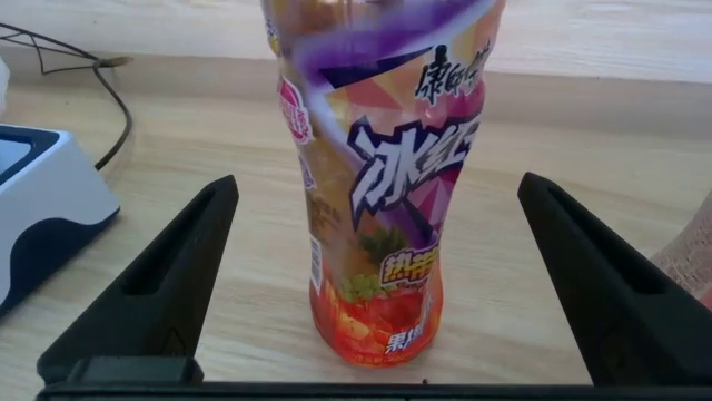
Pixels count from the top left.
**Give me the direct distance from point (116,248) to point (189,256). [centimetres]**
19.6

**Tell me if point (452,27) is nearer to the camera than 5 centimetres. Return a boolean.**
False

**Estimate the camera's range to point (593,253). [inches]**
3.3

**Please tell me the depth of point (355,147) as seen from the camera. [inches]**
3.4

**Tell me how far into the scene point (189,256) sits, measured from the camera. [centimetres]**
8.4

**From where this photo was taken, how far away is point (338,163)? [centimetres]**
9.1

